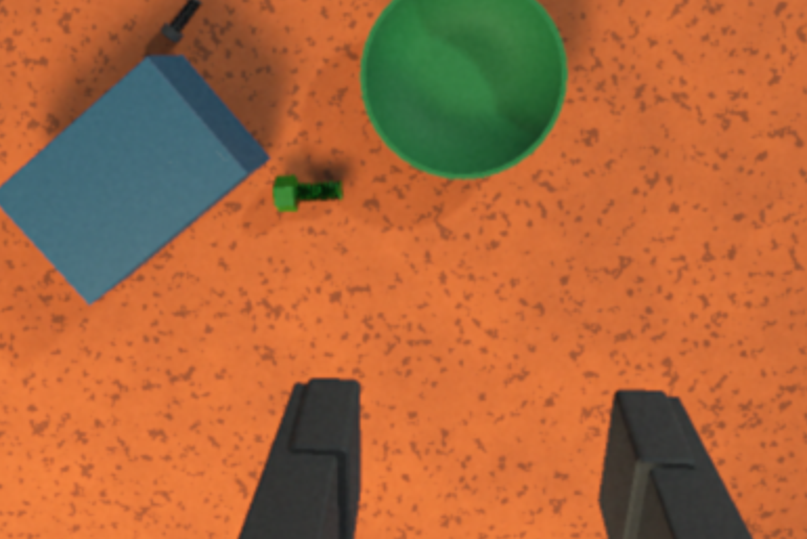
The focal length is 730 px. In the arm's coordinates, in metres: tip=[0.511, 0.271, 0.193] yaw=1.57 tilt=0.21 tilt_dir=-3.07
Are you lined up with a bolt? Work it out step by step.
Bolt: pixel (300, 191)
Where the gripper would land: (459, 172)
Gap right in the picture ~ -0.089 m
Gap up in the picture ~ -0.017 m
Picture right, in the arm's axes = (cos(yaw), sin(yaw)) = (cos(1.57), sin(1.57)) = (0.001, 1.000)
Picture up, in the arm's axes = (-sin(yaw), cos(yaw)) = (-1.000, 0.001)
Move = gap right * picture right + gap up * picture up = -0.089 * (0.001, 1.000) + (-0.017) * (-1.000, 0.001) = (0.017, -0.089) m
New position = tip + move = (0.511, 0.271) + (0.017, -0.089) = (0.528, 0.182) m
Distance to move = sqrt(0.017**2 + (-0.089)**2) = 0.091 m
Lined up (within 0.02 m)? 0.091 >= 0.02, so no
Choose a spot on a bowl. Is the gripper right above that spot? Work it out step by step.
Bowl: pixel (464, 74)
Where the gripper would land: (459, 172)
Gap right in the picture ~ 0.001 m
Gap up in the picture ~ 0.052 m
Picture right, in the arm's axes = (cos(yaw), sin(yaw)) = (cos(1.57), sin(1.57)) = (0.001, 1.000)
Picture up, in the arm's axes = (-sin(yaw), cos(yaw)) = (-1.000, 0.001)
Move = gap right * picture right + gap up * picture up = 0.001 * (0.001, 1.000) + 0.052 * (-1.000, 0.001) = (-0.052, 0.001) m
New position = tip + move = (0.511, 0.271) + (-0.052, 0.001) = (0.459, 0.272) m
Distance to move = sqrt((-0.052)**2 + 0.001**2) = 0.052 m
Lined up (within 0.02 m)? 0.052 >= 0.02, so no
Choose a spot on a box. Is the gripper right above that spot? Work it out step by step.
Box: pixel (131, 175)
Where the gripper would land: (459, 172)
Gap right in the picture ~ -0.170 m
Gap up in the picture ~ -0.004 m
Picture right, in the arm's axes = (cos(yaw), sin(yaw)) = (cos(1.57), sin(1.57)) = (0.001, 1.000)
Picture up, in the arm's axes = (-sin(yaw), cos(yaw)) = (-1.000, 0.001)
Move = gap right * picture right + gap up * picture up = -0.170 * (0.001, 1.000) + (-0.004) * (-1.000, 0.001) = (0.004, -0.170) m
New position = tip + move = (0.511, 0.271) + (0.004, -0.170) = (0.515, 0.101) m
Distance to move = sqrt(0.004**2 + (-0.170)**2) = 0.170 m
Lined up (within 0.02 m)? 0.170 >= 0.02, so no
